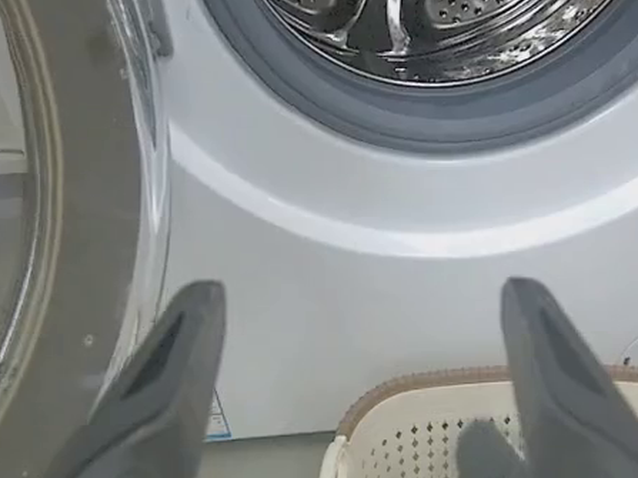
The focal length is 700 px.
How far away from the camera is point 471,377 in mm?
543

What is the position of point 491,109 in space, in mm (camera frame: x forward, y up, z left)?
(485, 91, -120)

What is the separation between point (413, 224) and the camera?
0.534 metres

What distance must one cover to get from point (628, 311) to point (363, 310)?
0.727 ft

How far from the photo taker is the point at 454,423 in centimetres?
55.9

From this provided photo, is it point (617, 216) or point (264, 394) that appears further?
point (264, 394)

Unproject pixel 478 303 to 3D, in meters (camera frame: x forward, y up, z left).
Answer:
(0.558, -0.052, -0.128)

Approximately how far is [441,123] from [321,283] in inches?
6.12

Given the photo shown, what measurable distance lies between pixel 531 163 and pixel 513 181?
0.019m

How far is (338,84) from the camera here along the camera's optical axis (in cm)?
47.8

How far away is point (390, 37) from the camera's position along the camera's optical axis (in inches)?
32.78

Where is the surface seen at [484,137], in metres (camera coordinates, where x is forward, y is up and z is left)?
(0.492, 0.072, -0.117)

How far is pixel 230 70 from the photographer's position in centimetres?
46.8

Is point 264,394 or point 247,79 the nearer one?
point 247,79

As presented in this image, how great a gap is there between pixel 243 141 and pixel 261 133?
0.015 metres

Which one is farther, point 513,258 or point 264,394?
point 264,394

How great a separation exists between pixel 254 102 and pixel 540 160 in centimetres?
20.7

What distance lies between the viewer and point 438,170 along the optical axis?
1.661 feet

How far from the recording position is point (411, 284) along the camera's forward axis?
21.62 inches

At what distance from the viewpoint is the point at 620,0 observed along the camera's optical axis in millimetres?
464

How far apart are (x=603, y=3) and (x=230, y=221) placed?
30.7 cm
